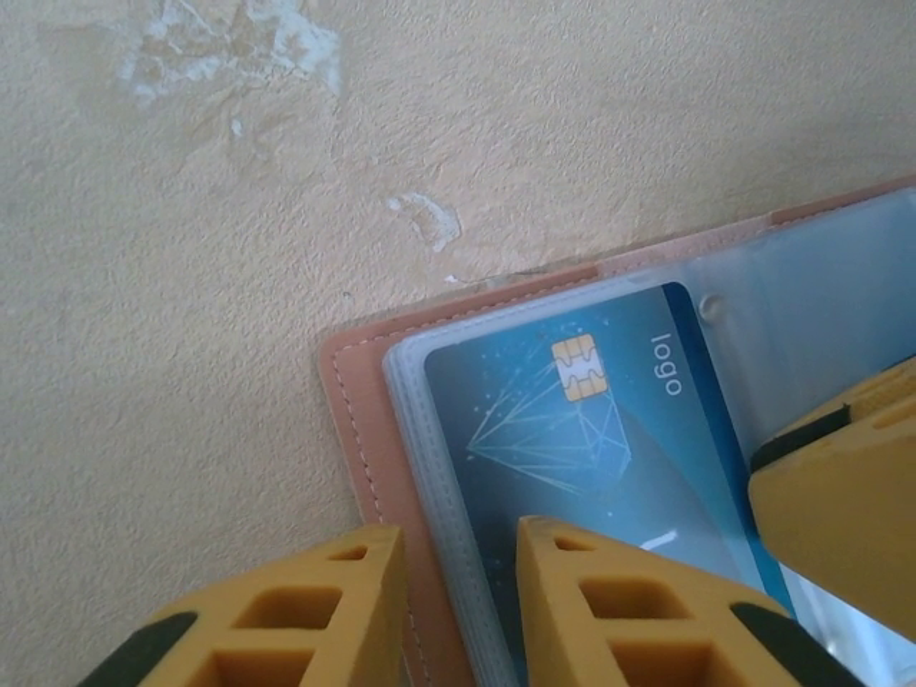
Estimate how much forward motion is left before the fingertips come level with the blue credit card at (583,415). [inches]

0.6 inches forward.

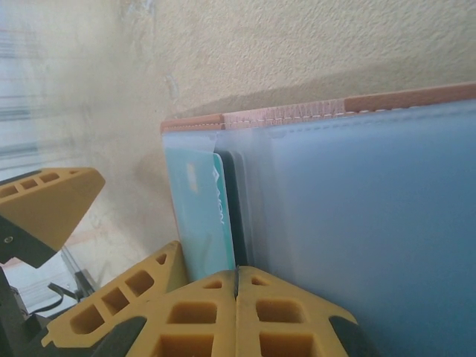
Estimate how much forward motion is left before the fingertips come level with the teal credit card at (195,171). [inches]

1.2 inches forward.

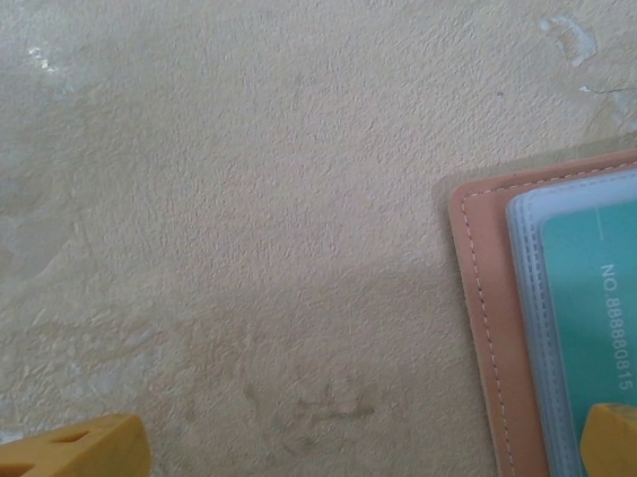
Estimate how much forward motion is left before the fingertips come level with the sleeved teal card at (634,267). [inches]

0.6 inches forward.

